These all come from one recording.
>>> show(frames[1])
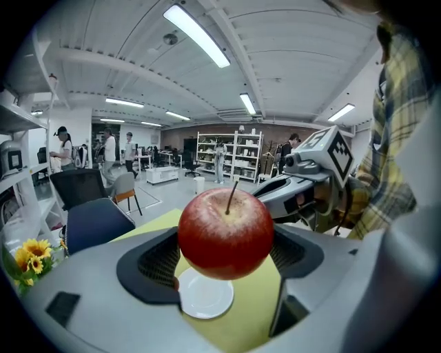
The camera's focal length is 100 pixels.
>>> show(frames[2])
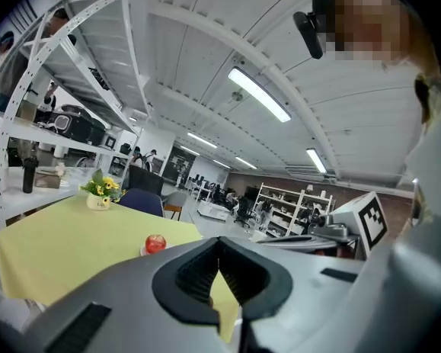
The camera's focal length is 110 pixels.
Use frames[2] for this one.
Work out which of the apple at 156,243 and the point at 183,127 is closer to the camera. The apple at 156,243.
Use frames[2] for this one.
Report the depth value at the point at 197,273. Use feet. 0.2 feet.
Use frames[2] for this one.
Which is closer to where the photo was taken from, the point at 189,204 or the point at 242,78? The point at 242,78.
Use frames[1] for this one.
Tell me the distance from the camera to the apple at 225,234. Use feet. 0.2 feet.
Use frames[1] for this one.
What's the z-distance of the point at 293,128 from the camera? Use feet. 11.4 feet.
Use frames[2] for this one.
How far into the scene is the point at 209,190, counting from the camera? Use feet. 15.6 feet.
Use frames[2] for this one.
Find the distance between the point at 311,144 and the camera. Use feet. 8.2 feet.
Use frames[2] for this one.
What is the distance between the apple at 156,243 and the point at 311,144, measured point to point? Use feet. 11.4 feet.
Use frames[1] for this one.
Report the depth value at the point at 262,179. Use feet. 13.2 feet.
